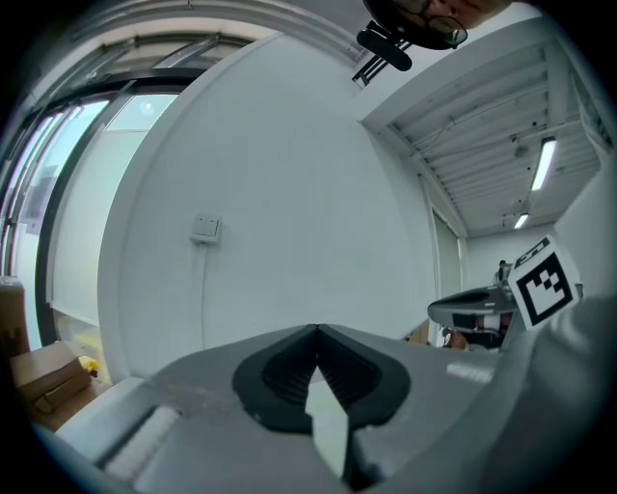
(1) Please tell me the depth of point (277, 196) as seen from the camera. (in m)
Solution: Around 0.532 m
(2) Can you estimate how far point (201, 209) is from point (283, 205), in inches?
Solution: Around 11.6 in
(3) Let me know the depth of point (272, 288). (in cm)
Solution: Around 48.0 cm
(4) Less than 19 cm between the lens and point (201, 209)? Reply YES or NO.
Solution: NO
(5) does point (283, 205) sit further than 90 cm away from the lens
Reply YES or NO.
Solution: NO
